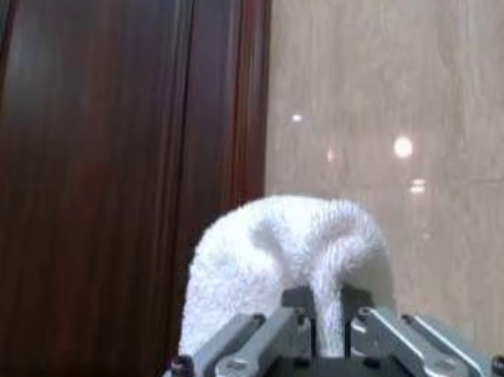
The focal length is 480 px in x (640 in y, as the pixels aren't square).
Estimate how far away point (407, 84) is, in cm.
59.0
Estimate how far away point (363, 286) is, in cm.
20.7
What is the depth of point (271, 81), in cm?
64.4
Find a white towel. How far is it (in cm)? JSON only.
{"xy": [282, 242], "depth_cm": 21.6}
